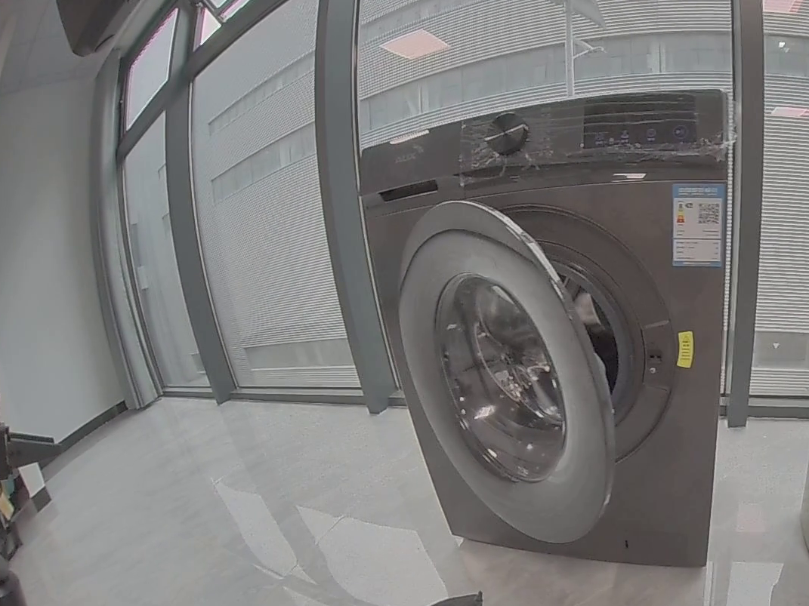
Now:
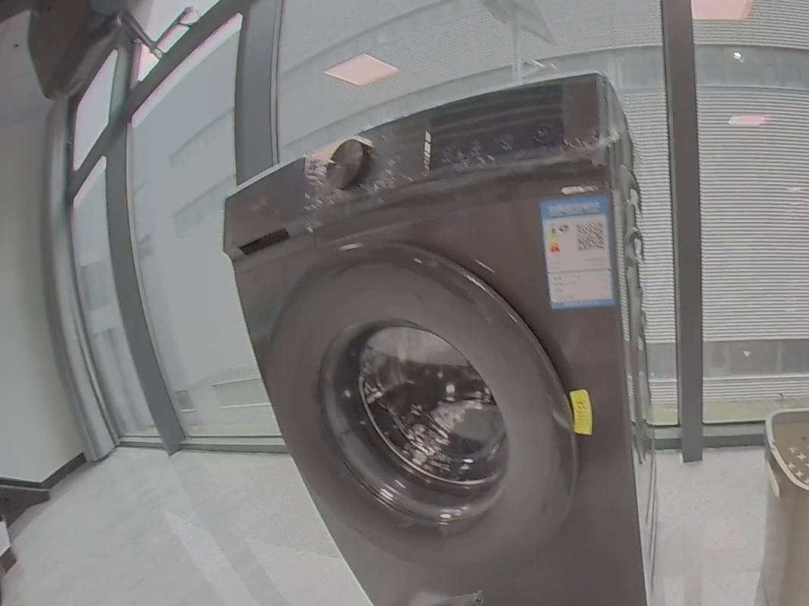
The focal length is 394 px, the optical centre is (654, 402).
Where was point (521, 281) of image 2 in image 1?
[647, 244]
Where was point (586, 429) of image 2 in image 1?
[687, 363]
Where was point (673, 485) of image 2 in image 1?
[718, 445]
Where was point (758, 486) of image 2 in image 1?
[796, 449]
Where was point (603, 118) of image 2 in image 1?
[725, 125]
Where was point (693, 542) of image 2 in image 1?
[738, 492]
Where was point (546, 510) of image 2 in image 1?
[639, 435]
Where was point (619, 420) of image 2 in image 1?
[713, 359]
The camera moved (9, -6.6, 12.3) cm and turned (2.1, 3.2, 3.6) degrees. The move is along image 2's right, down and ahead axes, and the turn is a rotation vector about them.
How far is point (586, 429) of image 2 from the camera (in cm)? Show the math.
Match in image 1: (687, 363)
Lens distortion: small
With the camera's turn undone = (687, 363) rotated by (-2.1, -3.2, -3.6) degrees = (663, 376)
Parallax in x = 663 - 586 = 77 px
Pixels from centre = 663 - 654 = 9 px
Depth = (focal length · move right - pixels from centre · move ahead) / parallax = (394 · 9 - 9 · 12.3) / 77 = (3546 - 110.7) / 77 = 3435.3 / 77 = 44.6 cm
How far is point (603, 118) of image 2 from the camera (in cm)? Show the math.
Match in image 1: (725, 125)
Lens distortion: too large to triangulate
Estimated depth ≈ 31.9 cm
